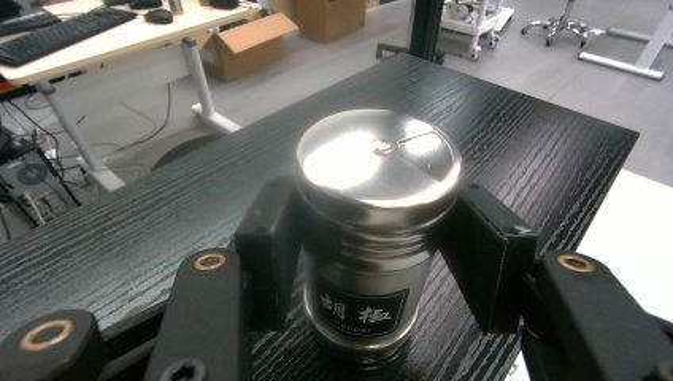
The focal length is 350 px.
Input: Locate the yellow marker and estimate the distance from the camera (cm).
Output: This image doesn't seem to have a yellow marker in it.
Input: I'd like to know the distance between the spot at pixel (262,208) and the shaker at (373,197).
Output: 2.7 cm
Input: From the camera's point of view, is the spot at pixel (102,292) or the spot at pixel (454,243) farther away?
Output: the spot at pixel (102,292)
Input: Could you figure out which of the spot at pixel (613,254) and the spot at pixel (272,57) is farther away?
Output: the spot at pixel (272,57)
